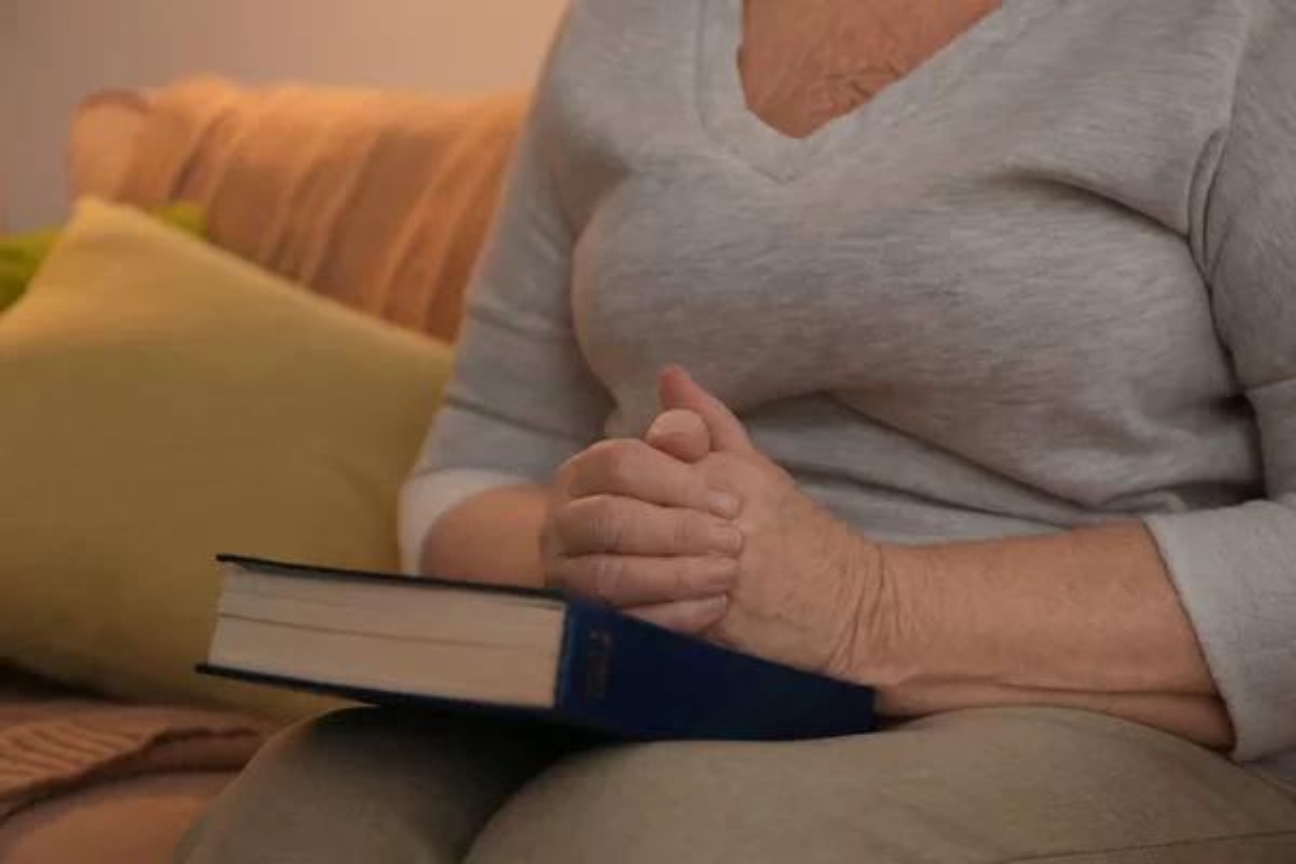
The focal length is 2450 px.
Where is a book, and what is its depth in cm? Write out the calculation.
Location: (510, 659)
Endpoints: (219, 614), (867, 711)
Apparent size = √((867 − 219)² + (711 − 614)²) = 655 px
Real size ≈ 23.0 cm
Distance from the camera = focal length × real size ÷ apparent size = 2450 × 23.0 ÷ 655 = 86.0 cm
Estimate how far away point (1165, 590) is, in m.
0.957
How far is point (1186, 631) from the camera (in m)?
0.953
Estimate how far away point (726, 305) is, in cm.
106.5
